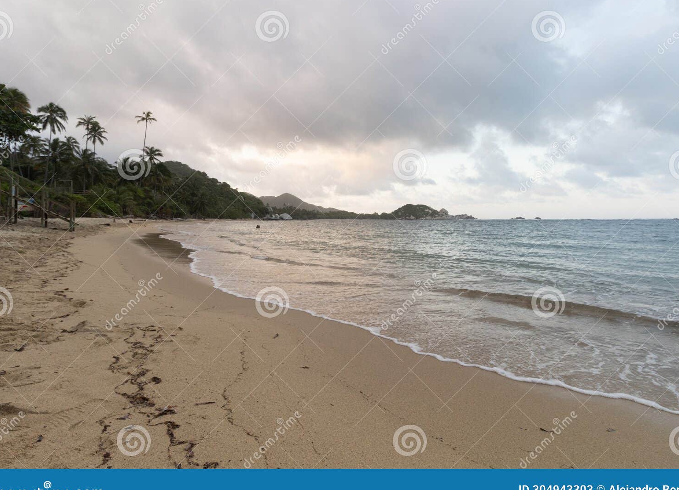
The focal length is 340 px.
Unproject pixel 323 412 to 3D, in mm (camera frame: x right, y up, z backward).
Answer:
(-159, -1687, -3393)

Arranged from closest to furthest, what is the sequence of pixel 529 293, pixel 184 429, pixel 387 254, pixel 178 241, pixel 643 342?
pixel 184 429 → pixel 643 342 → pixel 529 293 → pixel 387 254 → pixel 178 241

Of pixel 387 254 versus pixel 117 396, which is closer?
pixel 117 396

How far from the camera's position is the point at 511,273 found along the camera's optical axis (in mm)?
13095

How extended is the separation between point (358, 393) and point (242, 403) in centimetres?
129

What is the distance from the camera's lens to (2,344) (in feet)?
13.8

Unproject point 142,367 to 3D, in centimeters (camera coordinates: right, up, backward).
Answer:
(-233, -145, -400)

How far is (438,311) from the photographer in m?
7.64

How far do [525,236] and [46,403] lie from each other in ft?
131

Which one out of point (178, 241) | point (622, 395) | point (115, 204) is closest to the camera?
point (622, 395)

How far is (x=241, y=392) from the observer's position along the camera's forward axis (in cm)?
364

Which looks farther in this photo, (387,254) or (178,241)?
(178,241)

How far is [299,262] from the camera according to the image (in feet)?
52.7

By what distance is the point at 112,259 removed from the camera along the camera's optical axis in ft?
42.3

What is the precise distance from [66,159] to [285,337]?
216 ft

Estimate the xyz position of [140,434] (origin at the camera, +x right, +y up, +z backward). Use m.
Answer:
(-1.64, -1.56, -2.79)

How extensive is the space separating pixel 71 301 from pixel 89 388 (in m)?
3.92

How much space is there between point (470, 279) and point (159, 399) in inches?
419

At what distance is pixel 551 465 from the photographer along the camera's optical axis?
114 inches

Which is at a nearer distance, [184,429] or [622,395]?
[184,429]

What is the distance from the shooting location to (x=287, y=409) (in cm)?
339

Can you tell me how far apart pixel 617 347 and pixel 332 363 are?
4.99 m

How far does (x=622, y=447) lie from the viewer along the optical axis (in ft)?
10.3
